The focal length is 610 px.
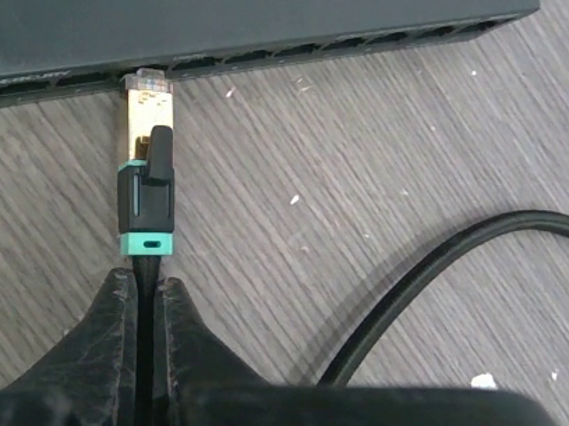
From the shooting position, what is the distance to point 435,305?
7.50 inches

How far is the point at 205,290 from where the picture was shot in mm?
157

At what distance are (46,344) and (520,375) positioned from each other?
0.145m

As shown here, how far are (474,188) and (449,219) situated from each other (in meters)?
0.014

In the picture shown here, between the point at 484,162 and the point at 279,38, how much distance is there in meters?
0.089

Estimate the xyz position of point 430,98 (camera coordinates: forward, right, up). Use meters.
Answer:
(0.198, 0.043, 0.035)

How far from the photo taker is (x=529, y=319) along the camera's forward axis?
20.6cm

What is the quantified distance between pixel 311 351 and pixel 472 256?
0.204 ft

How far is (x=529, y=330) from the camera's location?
8.11 inches

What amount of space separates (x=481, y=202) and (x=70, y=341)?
14.6cm

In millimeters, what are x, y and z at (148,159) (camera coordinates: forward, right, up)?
(130, -30, 12)

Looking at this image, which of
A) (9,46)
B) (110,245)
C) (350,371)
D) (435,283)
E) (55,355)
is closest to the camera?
(55,355)

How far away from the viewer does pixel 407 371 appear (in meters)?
0.183

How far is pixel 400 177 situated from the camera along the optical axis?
0.622 ft

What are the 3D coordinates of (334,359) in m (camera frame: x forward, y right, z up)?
(0.172, 0.013, -0.041)

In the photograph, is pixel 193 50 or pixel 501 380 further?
pixel 501 380

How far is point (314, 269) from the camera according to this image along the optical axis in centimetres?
17.3

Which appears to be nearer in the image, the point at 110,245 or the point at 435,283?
the point at 110,245

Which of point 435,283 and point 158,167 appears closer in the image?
point 158,167

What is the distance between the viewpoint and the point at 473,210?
20.1cm

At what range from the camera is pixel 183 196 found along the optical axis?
0.157m

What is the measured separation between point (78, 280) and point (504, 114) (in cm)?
14.6

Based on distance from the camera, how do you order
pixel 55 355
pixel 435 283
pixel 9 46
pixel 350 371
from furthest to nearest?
1. pixel 435 283
2. pixel 350 371
3. pixel 9 46
4. pixel 55 355
